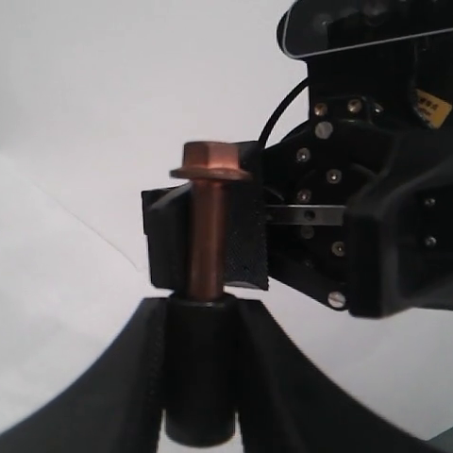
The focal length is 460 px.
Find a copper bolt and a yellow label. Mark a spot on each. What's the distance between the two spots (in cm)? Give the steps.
Copper bolt: at (206, 213), depth ~ 10.9 cm
Yellow label: at (430, 104), depth ~ 15.8 cm
Difference across the image ~ 8.4 cm
Depth difference = 15.8 - 10.9 = 4.9 cm
Total distance = sqrt(difference across the image**2 + depth difference**2) = sqrt(8.4**2 + 4.9**2) = 9.7 cm
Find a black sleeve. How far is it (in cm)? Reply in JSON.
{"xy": [198, 372], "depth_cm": 10.2}
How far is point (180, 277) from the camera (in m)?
0.111
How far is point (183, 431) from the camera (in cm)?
10.3
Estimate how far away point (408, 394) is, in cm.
73.3
